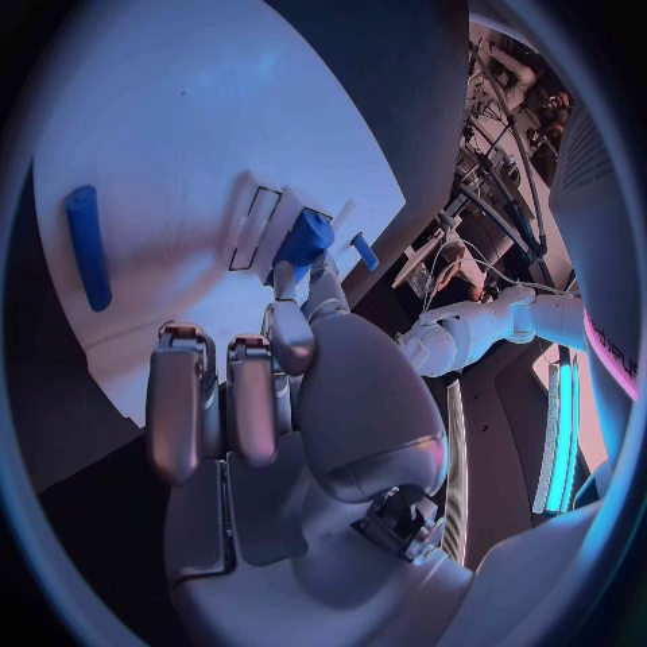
Along the camera's viewing axis, the surface at (241, 326) is 22 cm out.
The direct distance between the surface at (464, 190) and the surface at (365, 228) works out to 50 cm.
The distance from the camera to the surface at (224, 251) comes out to 11 cm.
Of the surface at (227, 202) and the surface at (383, 244), the more distant from the viewpoint is the surface at (383, 244).
In this photo, of the surface at (464, 190) and the surface at (365, 228), the more distant one is the surface at (464, 190).
In this image, the depth of the surface at (363, 235) is roughly 25 cm.
